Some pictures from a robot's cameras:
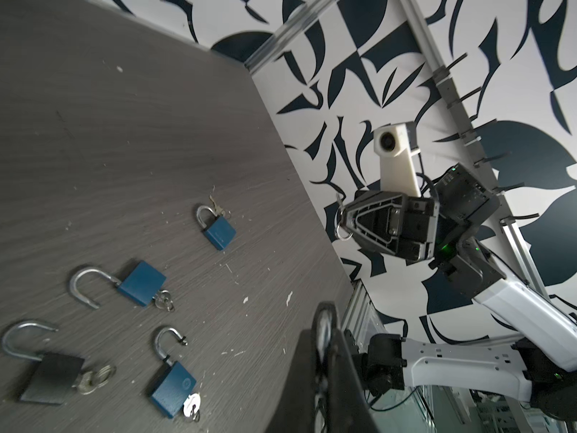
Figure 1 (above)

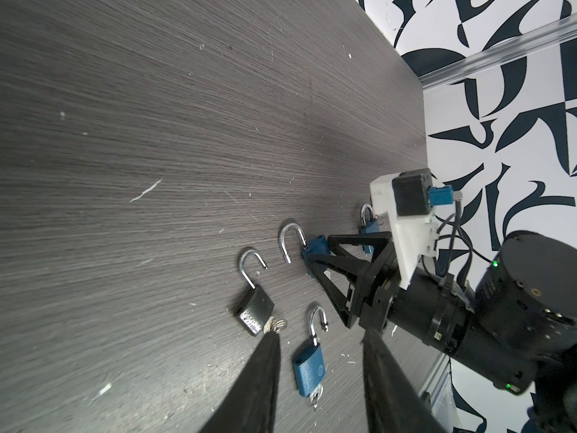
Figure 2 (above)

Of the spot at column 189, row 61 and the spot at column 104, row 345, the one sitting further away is the spot at column 189, row 61.
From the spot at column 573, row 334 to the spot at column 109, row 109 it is 31.1 cm.
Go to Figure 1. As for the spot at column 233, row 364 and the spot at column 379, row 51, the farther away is the spot at column 379, row 51.
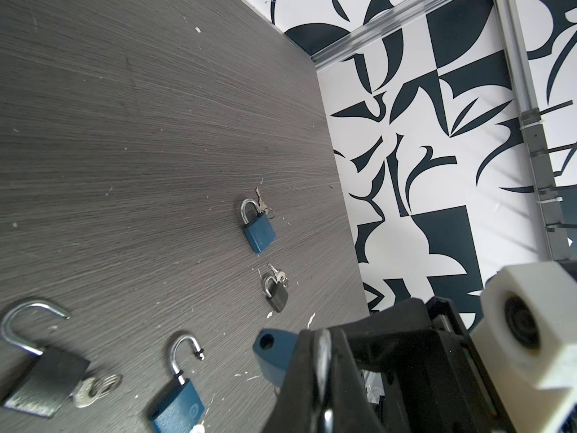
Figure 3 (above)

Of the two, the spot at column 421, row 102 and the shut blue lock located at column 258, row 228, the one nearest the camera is the shut blue lock located at column 258, row 228.
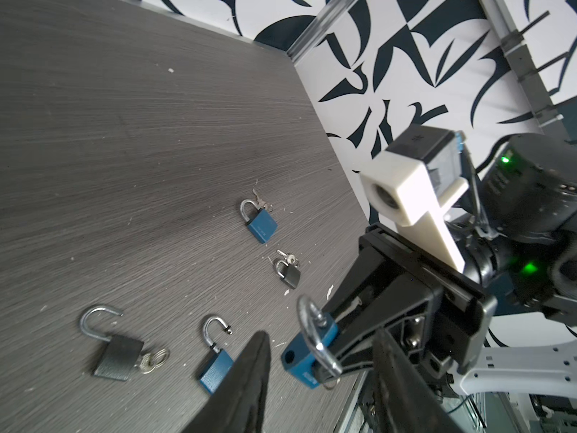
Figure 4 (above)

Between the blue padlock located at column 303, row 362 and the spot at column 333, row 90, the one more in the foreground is the blue padlock located at column 303, row 362.
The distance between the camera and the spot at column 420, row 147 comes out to 11.7 cm.
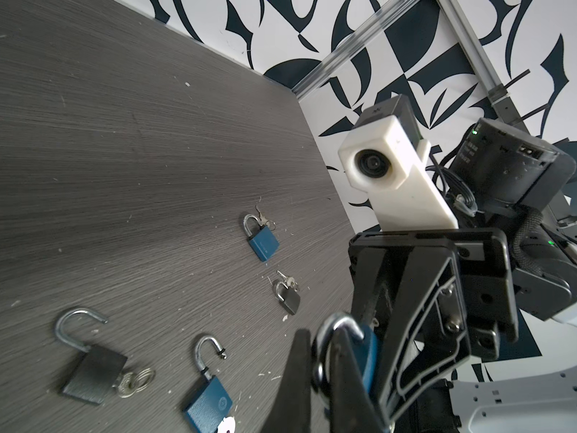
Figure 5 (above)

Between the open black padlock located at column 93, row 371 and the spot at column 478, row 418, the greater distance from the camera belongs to the spot at column 478, row 418.
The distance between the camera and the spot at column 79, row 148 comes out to 27.3 cm.
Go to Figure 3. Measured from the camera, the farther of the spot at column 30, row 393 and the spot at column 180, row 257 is the spot at column 180, row 257.
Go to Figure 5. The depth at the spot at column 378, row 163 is 12.5 cm.
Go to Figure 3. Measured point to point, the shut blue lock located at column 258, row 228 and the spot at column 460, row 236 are 53.1 cm apart.
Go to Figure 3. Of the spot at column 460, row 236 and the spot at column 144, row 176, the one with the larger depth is the spot at column 460, row 236.
